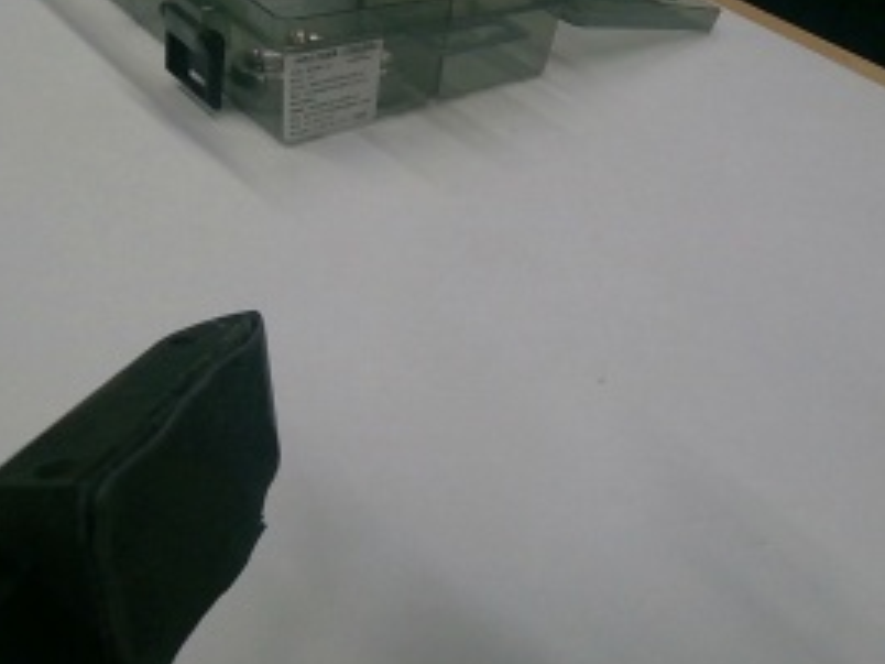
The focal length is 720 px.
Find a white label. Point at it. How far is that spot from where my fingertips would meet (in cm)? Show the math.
Where the fingertips would meet: pixel (587, 335), depth ~ 11.2 cm
White label: pixel (328, 74), depth ~ 21.9 cm
Ahead = object depth - fingertip depth = 21.9 - 11.2 = 10.7 cm
Right of the fingertips ~ -7.0 cm
Down from the fingertips ~ -7.3 cm
Total distance = sqrt(ahead**2 + right**2 + down**2) = sqrt(10.7**2 + (-7.0)**2 + (-7.3)**2) = 14.7 cm
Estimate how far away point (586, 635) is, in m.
0.133
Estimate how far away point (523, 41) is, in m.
0.280
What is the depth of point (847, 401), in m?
0.198
